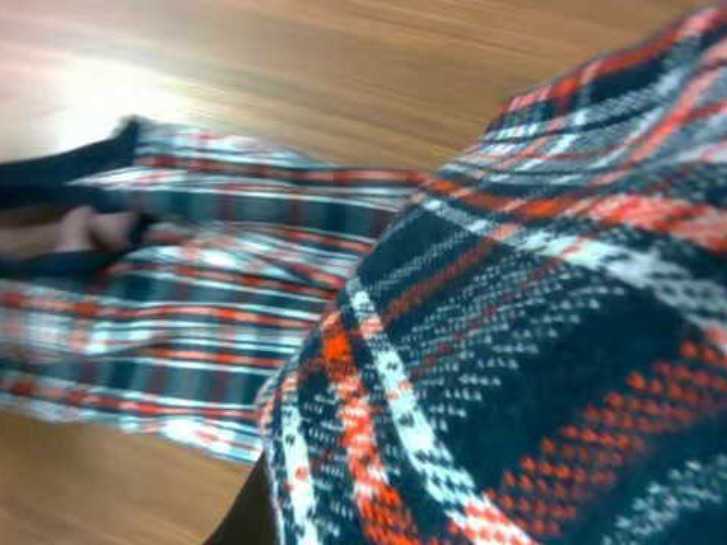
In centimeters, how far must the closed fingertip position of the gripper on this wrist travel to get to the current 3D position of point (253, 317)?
19.8

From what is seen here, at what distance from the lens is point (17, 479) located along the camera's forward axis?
31.5 cm

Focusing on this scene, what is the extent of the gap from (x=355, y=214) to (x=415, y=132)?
63 millimetres

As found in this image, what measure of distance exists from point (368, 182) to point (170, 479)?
22.6 centimetres

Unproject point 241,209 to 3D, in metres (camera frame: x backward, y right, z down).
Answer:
(-0.290, -0.073, -0.038)

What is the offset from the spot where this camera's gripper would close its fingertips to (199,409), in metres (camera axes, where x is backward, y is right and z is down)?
(-0.194, -0.092, 0.048)

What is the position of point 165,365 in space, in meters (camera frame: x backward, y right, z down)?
(-0.287, -0.119, 0.056)

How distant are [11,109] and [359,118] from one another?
24.8cm

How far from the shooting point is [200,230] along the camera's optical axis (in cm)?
29.2

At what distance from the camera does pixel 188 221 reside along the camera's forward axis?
11.55 inches

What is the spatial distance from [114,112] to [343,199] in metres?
0.171

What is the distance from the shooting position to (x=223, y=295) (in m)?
0.287

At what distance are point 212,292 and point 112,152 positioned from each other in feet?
0.403

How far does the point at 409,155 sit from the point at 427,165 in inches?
0.51

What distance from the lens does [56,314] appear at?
0.944 feet

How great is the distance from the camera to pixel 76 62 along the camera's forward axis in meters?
0.325

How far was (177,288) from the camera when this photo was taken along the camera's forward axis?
28.9cm

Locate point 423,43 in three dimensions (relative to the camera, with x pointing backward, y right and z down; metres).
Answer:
(-0.305, 0.037, -0.142)

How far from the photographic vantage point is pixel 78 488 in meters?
0.311

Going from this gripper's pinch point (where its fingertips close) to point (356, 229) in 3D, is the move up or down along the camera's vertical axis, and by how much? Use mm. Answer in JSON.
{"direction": "up", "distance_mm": 60}

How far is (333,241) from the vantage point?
28.6cm

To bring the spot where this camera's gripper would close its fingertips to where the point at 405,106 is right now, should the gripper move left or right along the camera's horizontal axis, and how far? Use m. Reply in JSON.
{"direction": "right", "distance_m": 0.032}
